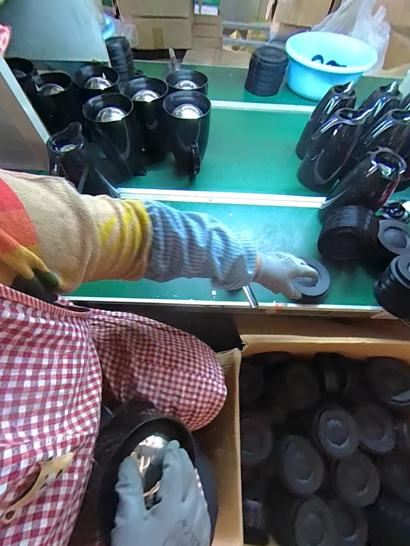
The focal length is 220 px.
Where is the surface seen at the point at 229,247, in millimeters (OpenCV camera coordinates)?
(41, -42, 367)

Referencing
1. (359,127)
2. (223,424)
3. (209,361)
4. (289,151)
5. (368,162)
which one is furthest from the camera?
(289,151)

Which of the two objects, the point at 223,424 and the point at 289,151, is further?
the point at 289,151

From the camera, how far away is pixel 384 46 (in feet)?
4.564

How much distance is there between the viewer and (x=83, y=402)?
0.253m

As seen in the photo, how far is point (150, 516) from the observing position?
9.02 inches

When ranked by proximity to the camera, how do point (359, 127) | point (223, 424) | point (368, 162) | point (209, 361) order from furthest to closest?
point (359, 127) → point (368, 162) → point (223, 424) → point (209, 361)

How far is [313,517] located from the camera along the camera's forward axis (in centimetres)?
54.8

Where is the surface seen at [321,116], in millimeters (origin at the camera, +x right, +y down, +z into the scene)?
(357, -477, 674)

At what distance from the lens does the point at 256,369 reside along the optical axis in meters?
0.727

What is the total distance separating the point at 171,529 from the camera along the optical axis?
8.49 inches

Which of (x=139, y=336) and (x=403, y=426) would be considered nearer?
(x=139, y=336)

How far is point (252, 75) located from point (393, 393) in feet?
4.365

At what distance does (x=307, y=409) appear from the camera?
2.096 ft

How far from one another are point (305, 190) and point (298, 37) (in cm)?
93.3

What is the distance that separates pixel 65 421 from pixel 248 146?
3.204 ft

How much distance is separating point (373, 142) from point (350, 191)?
187 millimetres

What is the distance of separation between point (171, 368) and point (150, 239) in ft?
0.750

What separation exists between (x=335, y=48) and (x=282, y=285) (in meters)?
1.456

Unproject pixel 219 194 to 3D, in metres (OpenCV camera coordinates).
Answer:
(0.047, -0.251, 0.703)

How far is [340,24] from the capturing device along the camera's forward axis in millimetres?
1454

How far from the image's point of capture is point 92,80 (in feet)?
2.176

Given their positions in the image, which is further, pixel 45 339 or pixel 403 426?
pixel 403 426
